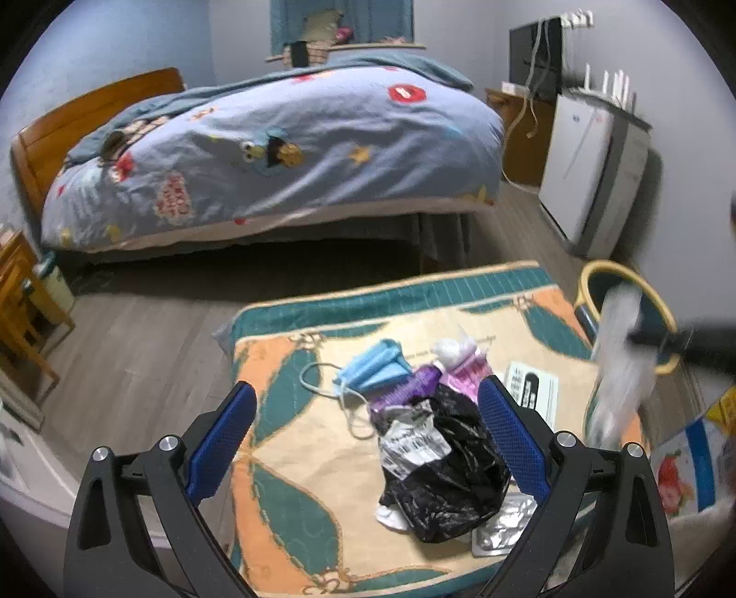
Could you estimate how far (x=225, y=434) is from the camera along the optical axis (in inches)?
3.06

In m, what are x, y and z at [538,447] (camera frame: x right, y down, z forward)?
(0.050, 0.042, 0.064)

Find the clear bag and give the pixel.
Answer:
[619, 368]

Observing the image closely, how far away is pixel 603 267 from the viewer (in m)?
0.41

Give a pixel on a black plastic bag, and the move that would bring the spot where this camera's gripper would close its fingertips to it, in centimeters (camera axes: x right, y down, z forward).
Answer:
[456, 479], offset (7.0, 10.4, 5.6)

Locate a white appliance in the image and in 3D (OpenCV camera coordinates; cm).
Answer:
[584,170], at (74.0, -45.5, 67.6)

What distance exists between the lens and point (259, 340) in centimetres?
36.7

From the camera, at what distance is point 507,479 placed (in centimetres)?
17.7

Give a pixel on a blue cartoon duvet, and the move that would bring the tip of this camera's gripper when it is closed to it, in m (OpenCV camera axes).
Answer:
(276,152), offset (-0.197, -0.361, 0.395)

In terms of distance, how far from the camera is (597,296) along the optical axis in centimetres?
44.6

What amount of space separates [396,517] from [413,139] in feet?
1.85

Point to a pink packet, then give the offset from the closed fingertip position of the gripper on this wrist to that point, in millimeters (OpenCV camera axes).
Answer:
[465,368], offset (103, 34, 152)

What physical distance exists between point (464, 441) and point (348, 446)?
125mm

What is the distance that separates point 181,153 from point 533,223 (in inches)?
49.85

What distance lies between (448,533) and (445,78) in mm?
868

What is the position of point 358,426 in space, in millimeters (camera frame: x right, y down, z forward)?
(-11, 131, 285)

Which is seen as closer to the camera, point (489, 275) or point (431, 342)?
point (431, 342)

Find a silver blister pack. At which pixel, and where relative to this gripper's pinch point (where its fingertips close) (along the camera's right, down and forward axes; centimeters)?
(504, 525), offset (11.5, 15.2, 3.3)

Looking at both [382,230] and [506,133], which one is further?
[506,133]

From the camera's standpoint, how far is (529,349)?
0.34m

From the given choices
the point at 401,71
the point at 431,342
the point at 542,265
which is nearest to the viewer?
the point at 431,342

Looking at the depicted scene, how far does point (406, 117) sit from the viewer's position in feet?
1.46

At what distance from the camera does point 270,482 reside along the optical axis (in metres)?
0.24
